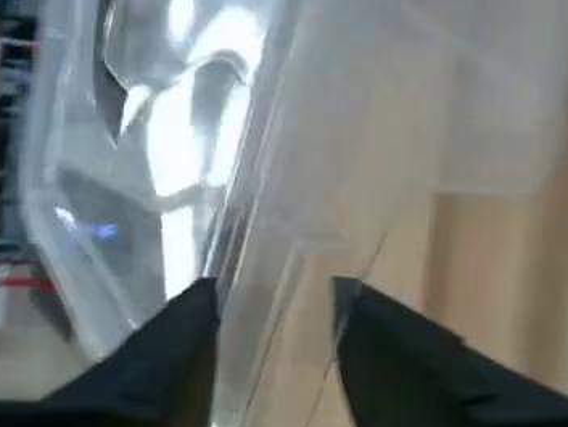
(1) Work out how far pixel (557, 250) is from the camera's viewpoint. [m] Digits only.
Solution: 0.204
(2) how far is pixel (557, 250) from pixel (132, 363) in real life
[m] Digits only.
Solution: 0.183
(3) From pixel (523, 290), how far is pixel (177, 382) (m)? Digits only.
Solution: 0.183
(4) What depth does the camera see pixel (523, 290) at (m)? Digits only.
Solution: 0.213
